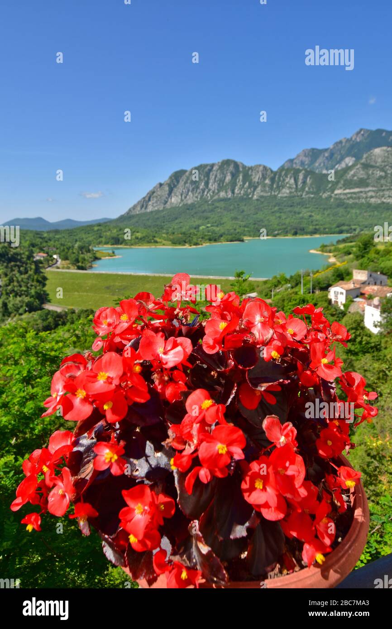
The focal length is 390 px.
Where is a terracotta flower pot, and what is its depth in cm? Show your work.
Location: (314, 573)
Edge pixels: (141, 586), (367, 531)
Span in the image = √((367 − 141)² + (586 − 531)²) = 233 px
True span ≈ 29.1 cm
Depth = focal length × true span ÷ span in the image = 390 × 29.1 ÷ 233 = 48.7 cm
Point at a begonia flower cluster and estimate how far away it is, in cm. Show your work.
Location: (202, 440)
Edge pixels: (23, 464), (375, 414)
Span in the image = √((375 − 23)² + (464 − 414)²) = 356 px
True span ≈ 44.3 cm
Depth = focal length × true span ÷ span in the image = 390 × 44.3 ÷ 356 = 48.5 cm
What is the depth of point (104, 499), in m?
0.491
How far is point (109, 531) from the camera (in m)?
0.491
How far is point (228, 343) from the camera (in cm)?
49.1
